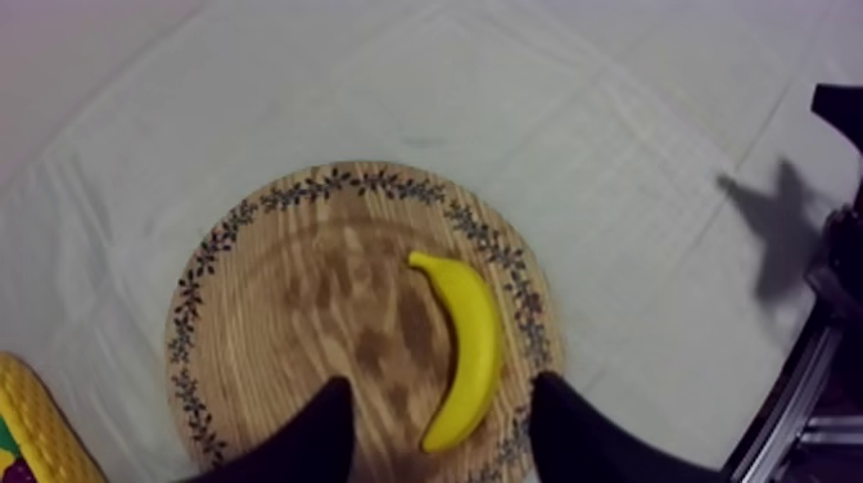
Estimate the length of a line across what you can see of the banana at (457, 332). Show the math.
Actual span ≈ 14.1 cm
Edge pixels: (452, 259), (465, 439)
Span in the image = sqrt((465 - 452)^2 + (439 - 259)^2) = 180 px
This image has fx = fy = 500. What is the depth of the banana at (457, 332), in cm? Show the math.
Depth = focal length * actual span / span in the image = 500 * 14.1 / 180 = 39.2 cm
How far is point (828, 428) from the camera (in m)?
0.323
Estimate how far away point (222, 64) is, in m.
0.498
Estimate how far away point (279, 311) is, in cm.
40.6
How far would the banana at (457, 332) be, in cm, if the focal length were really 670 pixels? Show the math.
Depth = focal length * actual span / span in the image = 670 * 14.1 / 180 = 52.5 cm
